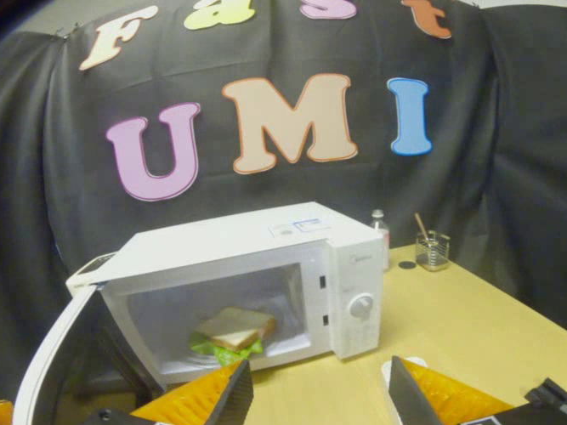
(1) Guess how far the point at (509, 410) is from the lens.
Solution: Around 4.2 cm.
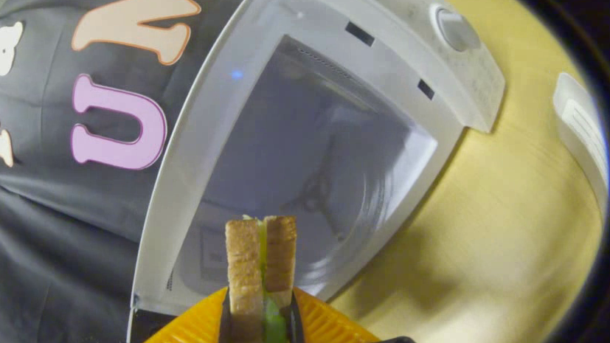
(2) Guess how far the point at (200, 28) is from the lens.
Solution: Around 39.2 cm.
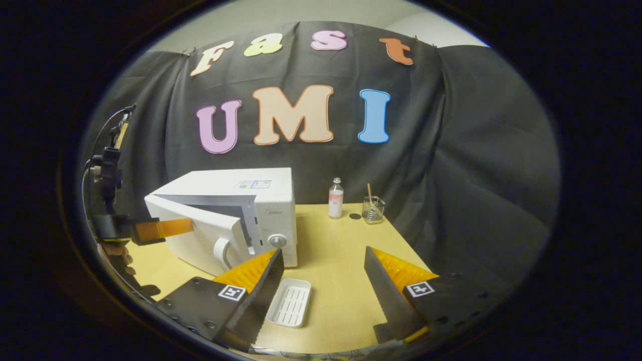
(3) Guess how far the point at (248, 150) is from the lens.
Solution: Around 68.4 cm.
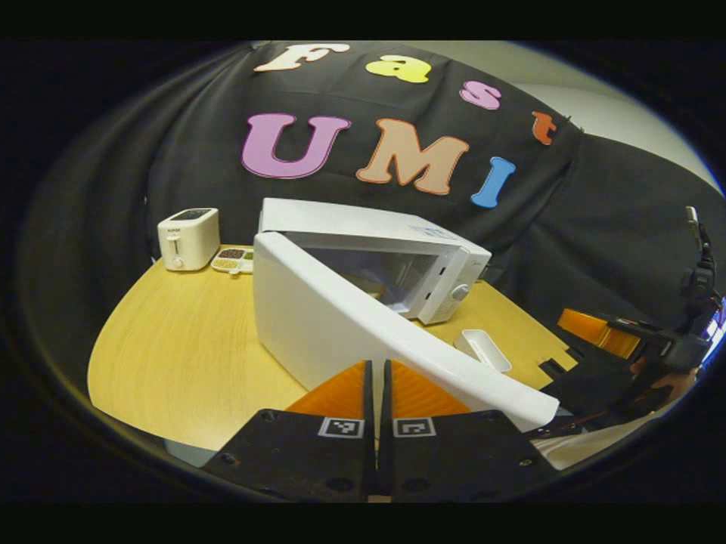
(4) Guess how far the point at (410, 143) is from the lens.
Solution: Around 68.8 cm.
